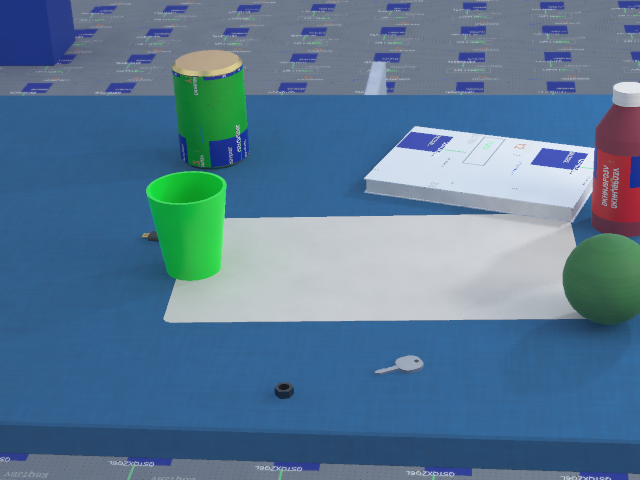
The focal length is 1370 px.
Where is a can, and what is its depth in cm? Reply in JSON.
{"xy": [211, 109], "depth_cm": 141.1}
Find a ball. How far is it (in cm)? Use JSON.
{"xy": [604, 279], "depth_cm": 108.0}
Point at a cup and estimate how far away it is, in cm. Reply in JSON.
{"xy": [189, 223], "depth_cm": 119.0}
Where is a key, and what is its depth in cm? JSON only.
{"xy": [403, 365], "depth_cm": 107.6}
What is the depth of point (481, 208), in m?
1.329
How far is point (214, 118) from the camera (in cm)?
141.6
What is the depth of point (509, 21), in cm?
459.3
